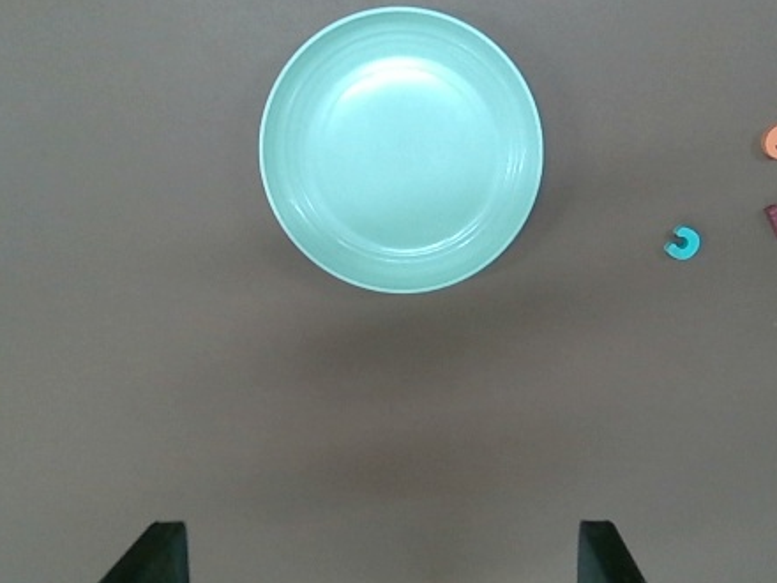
<question>Tell me the distance between the camera and the green plate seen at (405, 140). Answer in centimeters. Format: JSON</question>
<answer>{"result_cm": 49.3}</answer>
<question>How far above or below the gripper's pointing line is the green plate in the wrist camera image (centimeters)? Format: JSON Positive means up.</question>
<answer>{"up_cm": 13.3}</answer>
